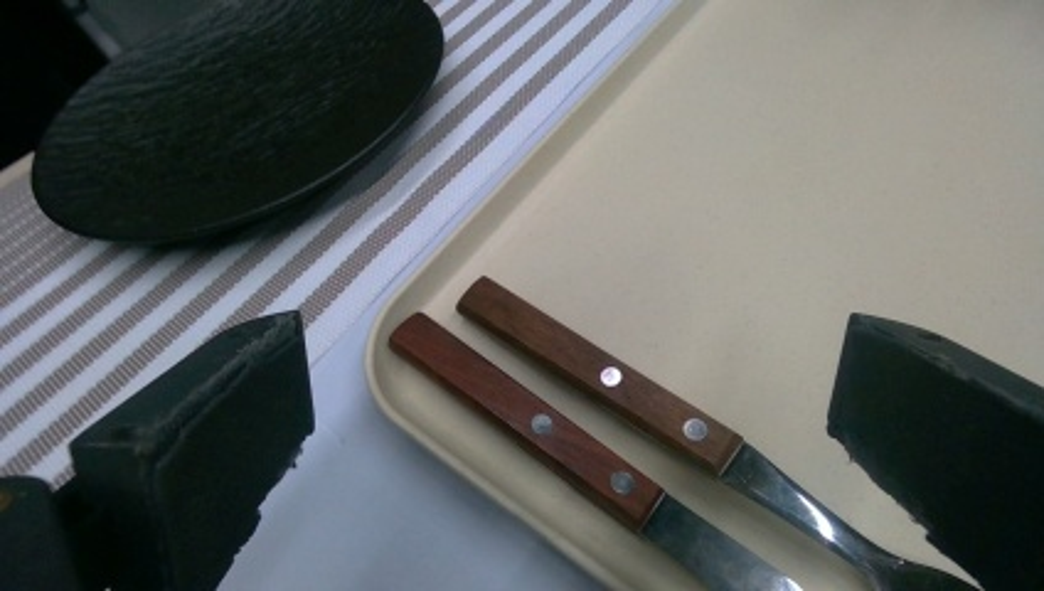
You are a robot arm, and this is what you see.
The brown wooden handle at pixel [599, 375] — how long is it?
A: 0.10 metres
B: 0.05 metres
Answer: A
What's the depth of the plate at pixel [244, 107] in this frame?
A: 0.71 metres
B: 1.12 metres
C: 0.45 metres
D: 0.28 metres
Answer: D
i need the depth for the brown wooden handle at pixel [599, 375]
A: 0.09 metres
B: 0.16 metres
C: 0.28 metres
Answer: B
